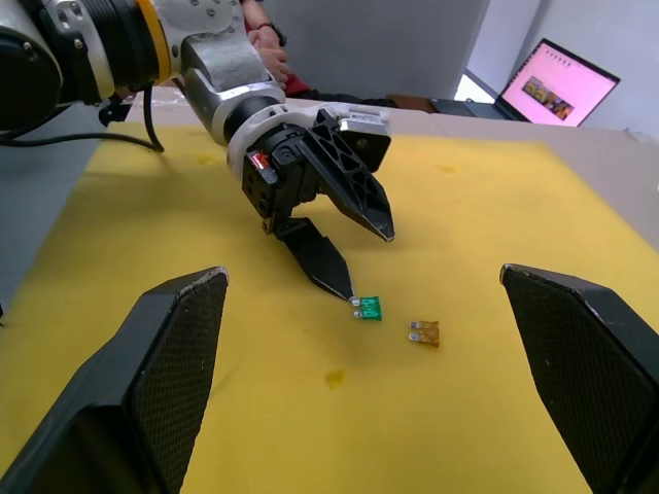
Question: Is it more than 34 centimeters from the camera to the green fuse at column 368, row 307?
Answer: Nope.

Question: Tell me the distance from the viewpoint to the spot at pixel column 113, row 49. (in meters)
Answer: Roughly 0.246 meters.

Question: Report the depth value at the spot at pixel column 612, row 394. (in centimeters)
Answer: Roughly 6.5 centimeters.

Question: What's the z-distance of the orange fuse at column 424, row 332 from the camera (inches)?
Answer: Roughly 9.9 inches.

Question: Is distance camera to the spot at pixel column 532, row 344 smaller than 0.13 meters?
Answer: Yep.

